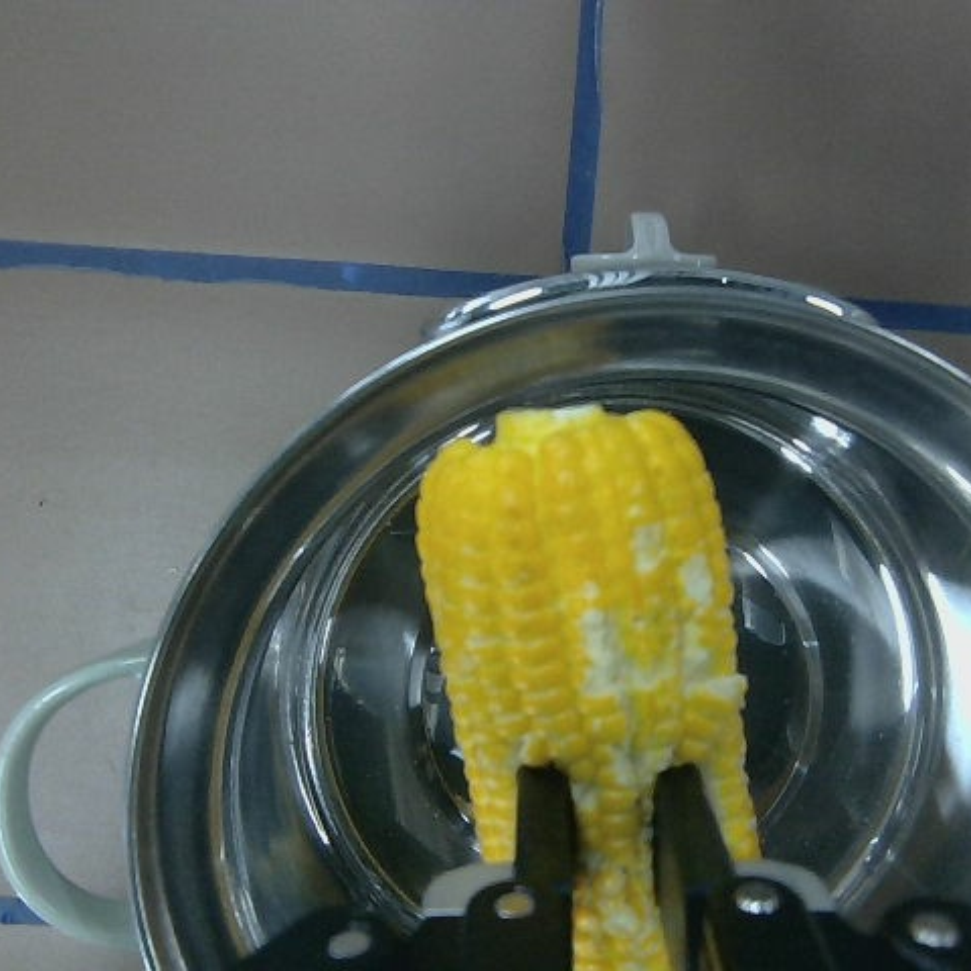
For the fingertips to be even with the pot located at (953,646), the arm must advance 8.8 cm.
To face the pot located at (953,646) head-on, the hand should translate 9.9 cm to the right and 0.7 cm up.
